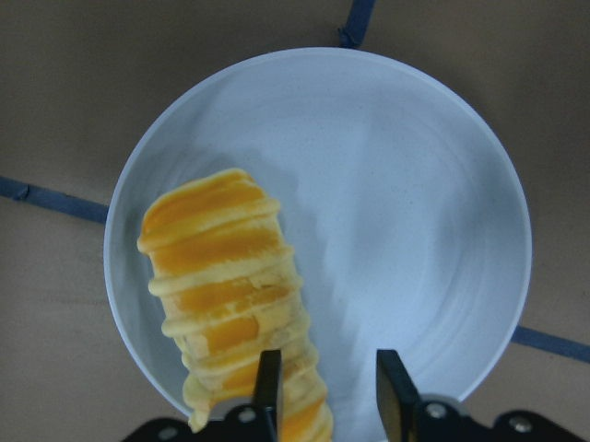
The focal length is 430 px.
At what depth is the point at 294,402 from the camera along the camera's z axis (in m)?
0.182

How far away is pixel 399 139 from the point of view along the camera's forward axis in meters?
0.209

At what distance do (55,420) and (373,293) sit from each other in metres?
0.193

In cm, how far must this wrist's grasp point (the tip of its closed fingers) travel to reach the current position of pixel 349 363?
7.8

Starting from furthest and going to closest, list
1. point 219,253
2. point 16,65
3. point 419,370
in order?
point 419,370
point 16,65
point 219,253

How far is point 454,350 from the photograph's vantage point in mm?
224

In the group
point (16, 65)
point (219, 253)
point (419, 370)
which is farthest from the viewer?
point (419, 370)

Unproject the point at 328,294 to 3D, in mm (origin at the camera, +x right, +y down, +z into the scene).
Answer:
(17, 38, 225)

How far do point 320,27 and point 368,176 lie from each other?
7.4 centimetres

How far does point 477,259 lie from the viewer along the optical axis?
21.8 centimetres

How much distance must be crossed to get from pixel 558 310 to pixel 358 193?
0.420 ft

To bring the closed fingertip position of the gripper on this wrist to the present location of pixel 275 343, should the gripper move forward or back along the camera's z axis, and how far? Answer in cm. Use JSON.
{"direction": "forward", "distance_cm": 2.1}

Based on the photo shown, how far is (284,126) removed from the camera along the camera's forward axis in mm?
207

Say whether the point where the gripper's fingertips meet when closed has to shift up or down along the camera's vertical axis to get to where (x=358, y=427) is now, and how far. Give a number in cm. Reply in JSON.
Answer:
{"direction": "down", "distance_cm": 5.9}

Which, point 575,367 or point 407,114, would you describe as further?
point 575,367

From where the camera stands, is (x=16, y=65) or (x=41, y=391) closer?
(x=16, y=65)

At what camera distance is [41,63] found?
0.659ft

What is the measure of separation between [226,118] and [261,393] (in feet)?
0.416

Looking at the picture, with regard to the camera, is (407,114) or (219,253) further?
(407,114)

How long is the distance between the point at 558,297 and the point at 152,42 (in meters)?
0.244

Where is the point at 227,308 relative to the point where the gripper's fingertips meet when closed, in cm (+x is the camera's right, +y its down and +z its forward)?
(-4.0, -2.3, 1.5)

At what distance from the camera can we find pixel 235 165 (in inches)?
8.25

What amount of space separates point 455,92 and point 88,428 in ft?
0.880

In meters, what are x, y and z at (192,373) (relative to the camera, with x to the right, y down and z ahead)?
(-0.045, 0.065, 0.184)

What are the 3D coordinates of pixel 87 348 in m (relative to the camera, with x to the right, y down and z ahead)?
(-0.114, 0.069, 0.232)

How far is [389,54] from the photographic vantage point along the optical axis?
0.202m

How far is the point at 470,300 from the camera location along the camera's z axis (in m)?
0.220
